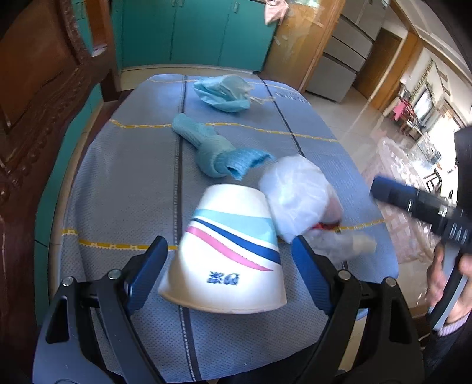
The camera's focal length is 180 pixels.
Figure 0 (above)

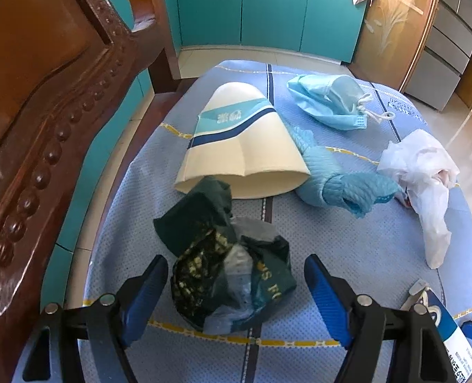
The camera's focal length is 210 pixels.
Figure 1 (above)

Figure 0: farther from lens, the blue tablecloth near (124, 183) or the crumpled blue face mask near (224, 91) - the crumpled blue face mask
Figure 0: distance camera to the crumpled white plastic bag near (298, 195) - 4.9 in
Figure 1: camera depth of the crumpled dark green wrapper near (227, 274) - 3.4 in
